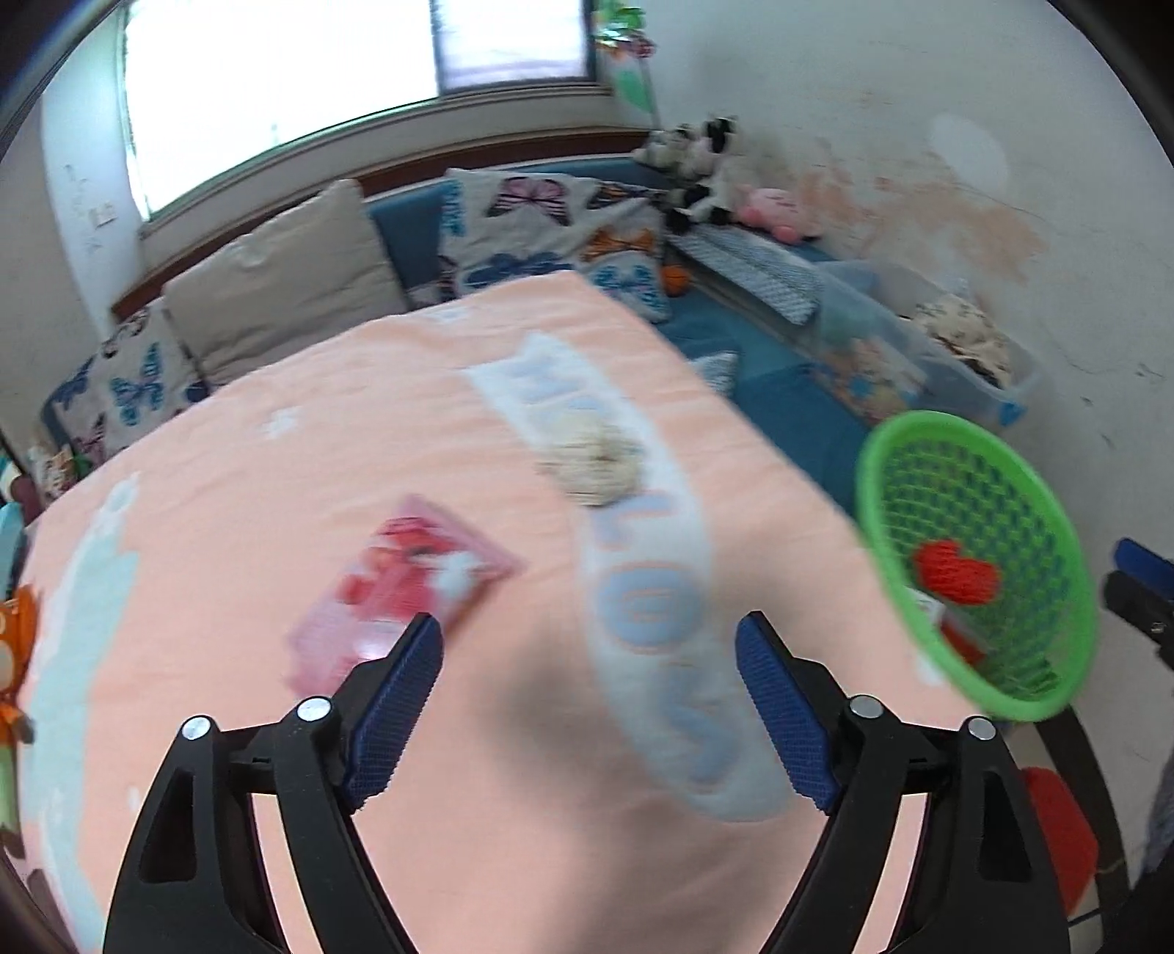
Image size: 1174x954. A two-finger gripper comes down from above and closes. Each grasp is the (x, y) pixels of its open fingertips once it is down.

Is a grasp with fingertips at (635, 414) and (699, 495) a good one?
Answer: No

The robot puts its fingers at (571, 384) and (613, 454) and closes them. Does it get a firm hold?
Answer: No

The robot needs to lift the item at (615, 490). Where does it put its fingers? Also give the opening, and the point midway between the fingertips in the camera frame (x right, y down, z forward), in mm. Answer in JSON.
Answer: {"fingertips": [[534, 497], [650, 443]], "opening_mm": 78, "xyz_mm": [6, -17, 257]}

